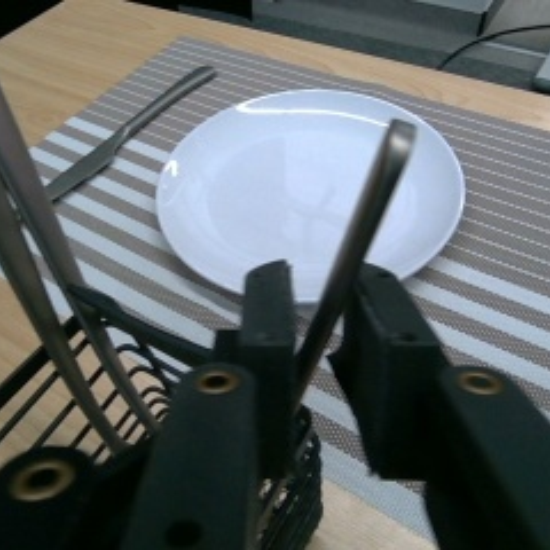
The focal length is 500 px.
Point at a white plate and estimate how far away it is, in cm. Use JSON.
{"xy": [262, 177], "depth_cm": 35.6}
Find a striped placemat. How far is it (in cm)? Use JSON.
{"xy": [539, 289], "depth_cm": 28.4}
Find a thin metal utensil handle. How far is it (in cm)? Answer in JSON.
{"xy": [97, 159], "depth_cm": 38.6}
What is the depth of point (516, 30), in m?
1.550
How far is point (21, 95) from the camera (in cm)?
46.4
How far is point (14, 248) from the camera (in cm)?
13.1
